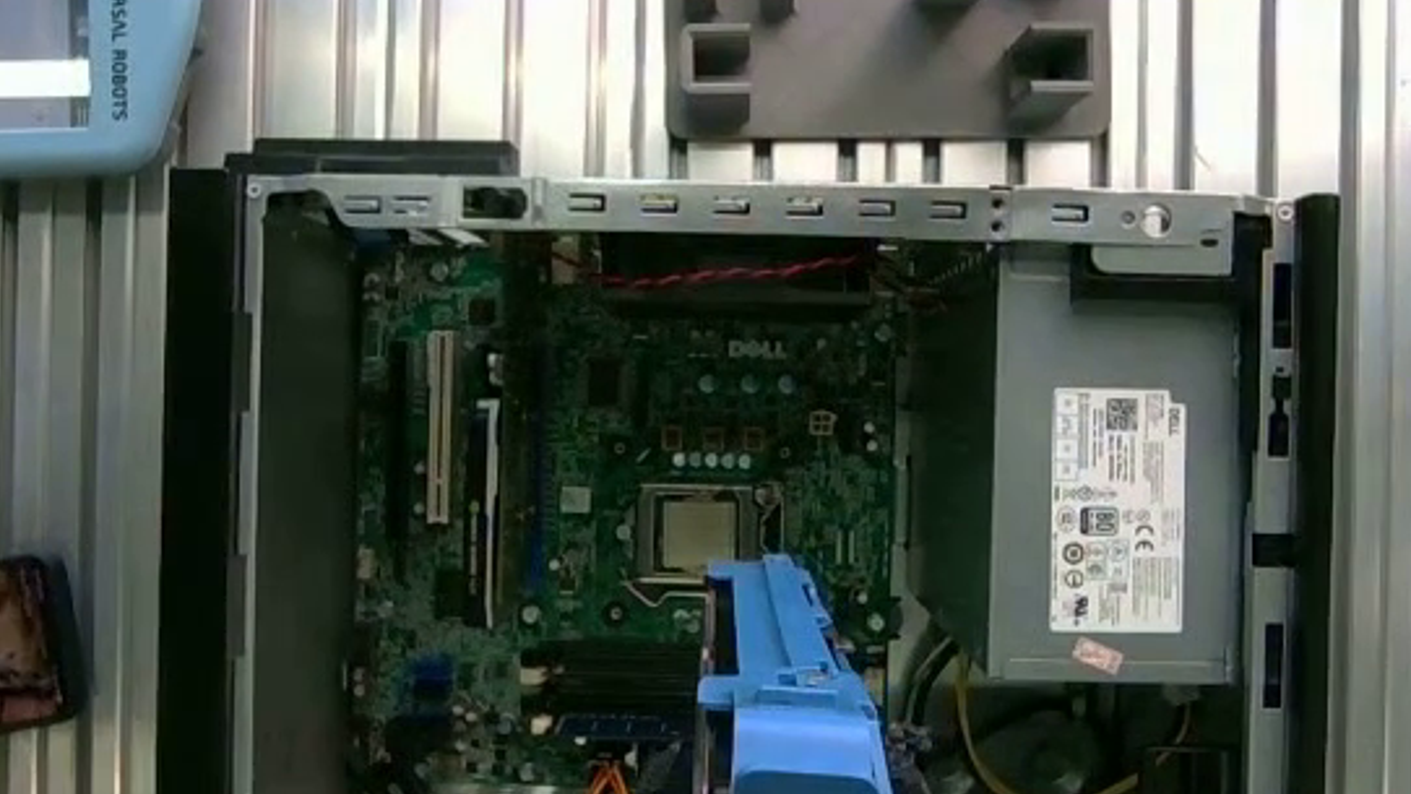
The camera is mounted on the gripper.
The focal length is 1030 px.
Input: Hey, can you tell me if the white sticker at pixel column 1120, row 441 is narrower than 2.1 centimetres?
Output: no
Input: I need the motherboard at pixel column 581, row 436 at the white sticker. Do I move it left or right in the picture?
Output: right
